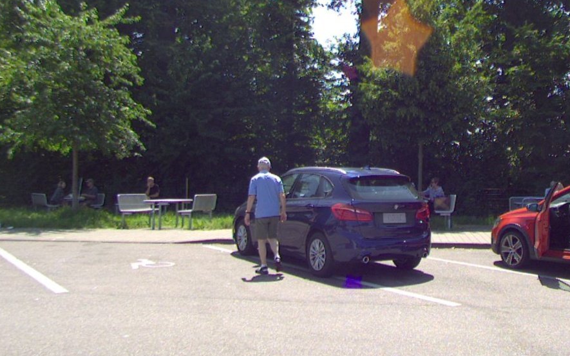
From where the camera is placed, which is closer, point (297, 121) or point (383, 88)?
point (383, 88)

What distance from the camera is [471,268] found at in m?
9.90

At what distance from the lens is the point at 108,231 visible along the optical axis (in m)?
15.7

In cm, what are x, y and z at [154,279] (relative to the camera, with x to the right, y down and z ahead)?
(-178, 135, 907)

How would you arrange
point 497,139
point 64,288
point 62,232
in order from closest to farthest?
1. point 64,288
2. point 62,232
3. point 497,139

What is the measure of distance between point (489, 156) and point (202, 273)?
1729cm

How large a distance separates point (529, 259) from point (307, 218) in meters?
3.61

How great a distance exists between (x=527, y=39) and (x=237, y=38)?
40.7 ft

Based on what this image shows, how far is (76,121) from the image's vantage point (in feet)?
60.2

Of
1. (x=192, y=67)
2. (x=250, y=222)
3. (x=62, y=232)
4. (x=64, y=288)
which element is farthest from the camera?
(x=192, y=67)

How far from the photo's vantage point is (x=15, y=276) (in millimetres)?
9366

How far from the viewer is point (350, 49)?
95.8 ft

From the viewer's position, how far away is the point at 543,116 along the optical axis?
2355cm

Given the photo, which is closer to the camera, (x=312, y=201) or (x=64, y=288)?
(x=64, y=288)

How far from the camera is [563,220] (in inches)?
374

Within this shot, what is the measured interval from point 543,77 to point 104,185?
19.2 meters

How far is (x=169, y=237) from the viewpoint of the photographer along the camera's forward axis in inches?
567

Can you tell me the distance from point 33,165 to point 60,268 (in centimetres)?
2249

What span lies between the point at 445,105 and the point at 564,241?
27.1 feet

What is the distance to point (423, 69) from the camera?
17.5 meters

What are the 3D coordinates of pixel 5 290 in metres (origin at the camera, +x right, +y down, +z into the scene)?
(-3.36, 1.31, 8.14)

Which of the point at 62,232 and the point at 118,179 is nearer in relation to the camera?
the point at 62,232

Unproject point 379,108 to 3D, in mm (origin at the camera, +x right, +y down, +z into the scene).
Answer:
(2759, -1944, 18378)
